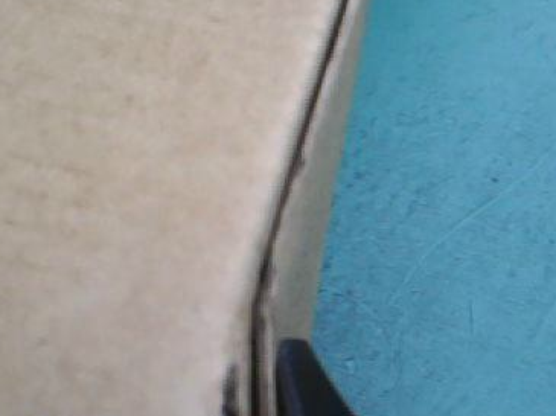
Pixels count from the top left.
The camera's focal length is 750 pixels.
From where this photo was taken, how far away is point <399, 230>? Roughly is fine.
The distance between the lens and point <399, 230> is 286mm.
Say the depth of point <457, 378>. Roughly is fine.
The camera depth at point <457, 378> is 265mm.
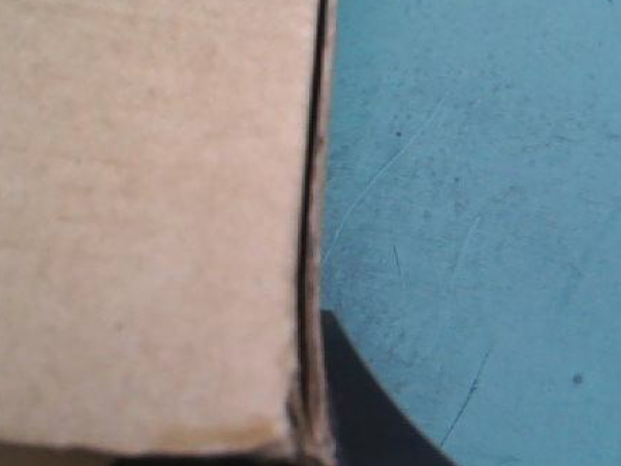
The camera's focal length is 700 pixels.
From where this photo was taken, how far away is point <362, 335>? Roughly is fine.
The distance between the lens and point <362, 335> is 268mm.
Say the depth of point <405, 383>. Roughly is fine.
The camera depth at point <405, 383> is 262mm.
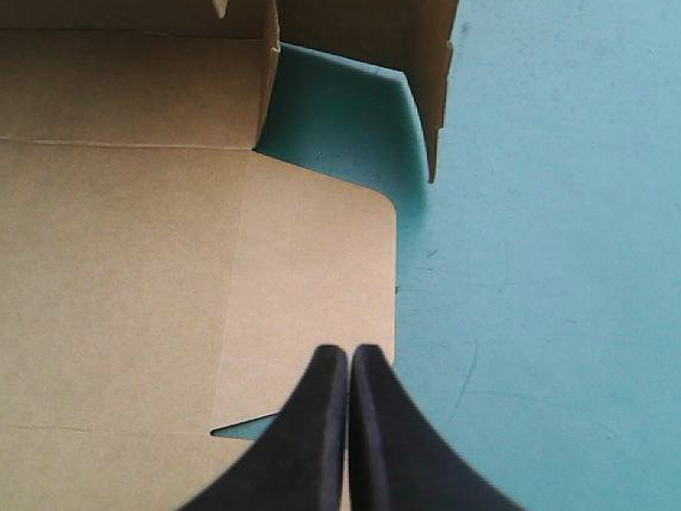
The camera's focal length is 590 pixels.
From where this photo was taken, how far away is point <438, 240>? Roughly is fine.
The distance between the lens and point <438, 240> is 366mm.
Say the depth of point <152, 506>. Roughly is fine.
The camera depth at point <152, 506> is 305mm.
